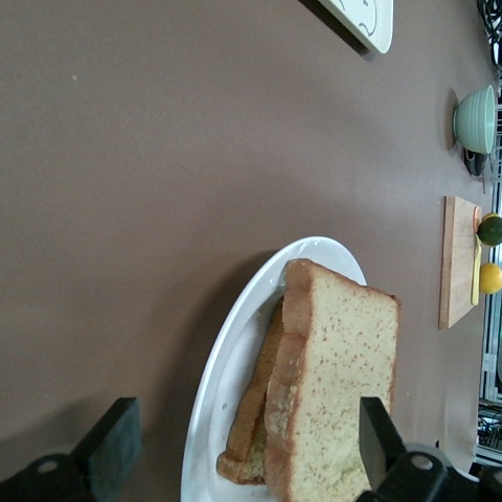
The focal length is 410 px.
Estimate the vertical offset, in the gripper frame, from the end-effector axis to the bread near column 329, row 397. down by 2.2 cm
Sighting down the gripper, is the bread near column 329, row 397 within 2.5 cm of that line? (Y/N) N
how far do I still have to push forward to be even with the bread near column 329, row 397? 5.8 cm
